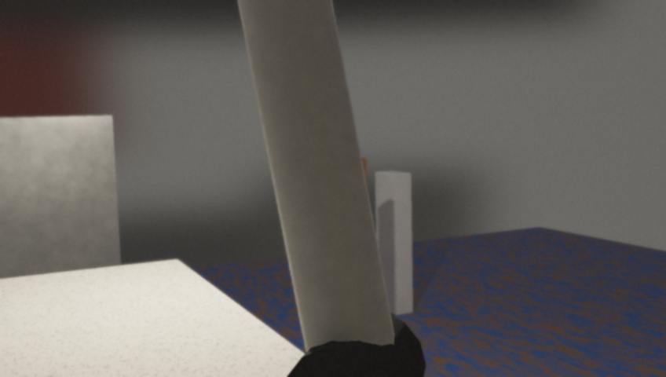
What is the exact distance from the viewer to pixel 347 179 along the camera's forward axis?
45.9cm

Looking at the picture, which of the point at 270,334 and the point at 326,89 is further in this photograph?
the point at 270,334

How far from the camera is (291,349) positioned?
1.00 m

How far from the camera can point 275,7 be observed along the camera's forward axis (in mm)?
447

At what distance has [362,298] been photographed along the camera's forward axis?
461 millimetres

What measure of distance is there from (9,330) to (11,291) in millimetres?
280

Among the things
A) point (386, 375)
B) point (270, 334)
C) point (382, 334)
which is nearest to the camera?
point (386, 375)

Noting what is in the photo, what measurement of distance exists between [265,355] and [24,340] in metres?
0.39

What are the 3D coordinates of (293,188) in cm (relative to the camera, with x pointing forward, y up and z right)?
(45.8, 0.0, -2.6)

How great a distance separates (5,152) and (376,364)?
2099 millimetres

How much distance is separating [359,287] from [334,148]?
91 millimetres

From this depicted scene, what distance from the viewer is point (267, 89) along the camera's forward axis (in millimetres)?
458

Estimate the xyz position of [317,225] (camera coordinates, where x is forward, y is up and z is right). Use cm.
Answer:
(45.4, -2.4, -1.0)

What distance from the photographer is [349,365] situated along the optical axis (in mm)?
445

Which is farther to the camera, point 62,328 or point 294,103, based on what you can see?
point 62,328

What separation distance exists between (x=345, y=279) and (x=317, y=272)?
1.8 centimetres

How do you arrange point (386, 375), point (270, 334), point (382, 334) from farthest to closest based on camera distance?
point (270, 334), point (382, 334), point (386, 375)

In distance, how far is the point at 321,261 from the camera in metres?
0.46

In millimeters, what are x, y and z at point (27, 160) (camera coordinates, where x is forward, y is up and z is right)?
(2266, 89, -978)

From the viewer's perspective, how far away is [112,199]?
2390 millimetres

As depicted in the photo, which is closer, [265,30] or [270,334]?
[265,30]

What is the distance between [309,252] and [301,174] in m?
0.05

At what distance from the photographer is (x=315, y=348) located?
46.2 centimetres
